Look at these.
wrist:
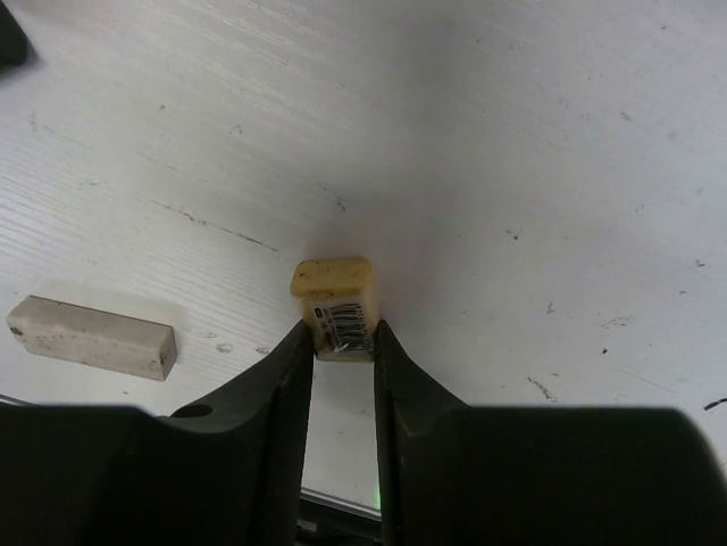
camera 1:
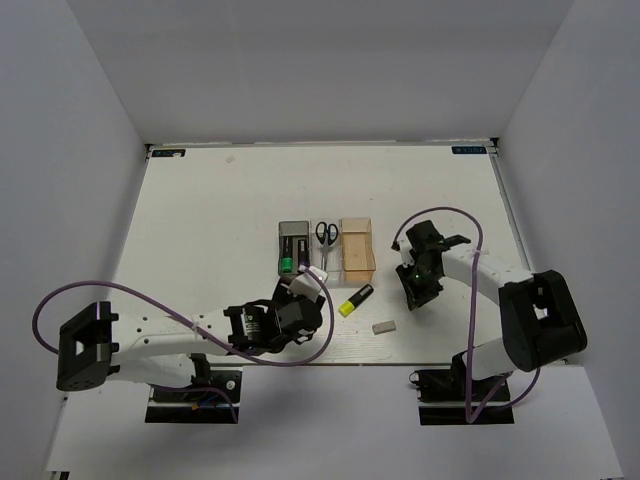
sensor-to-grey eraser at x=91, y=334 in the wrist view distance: 15.5cm.
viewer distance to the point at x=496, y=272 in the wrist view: 12.8cm.
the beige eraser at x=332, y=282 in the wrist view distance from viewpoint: 12.4cm.
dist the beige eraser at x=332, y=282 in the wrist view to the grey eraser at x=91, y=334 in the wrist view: 9.4cm.
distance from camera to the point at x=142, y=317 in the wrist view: 16.1cm.
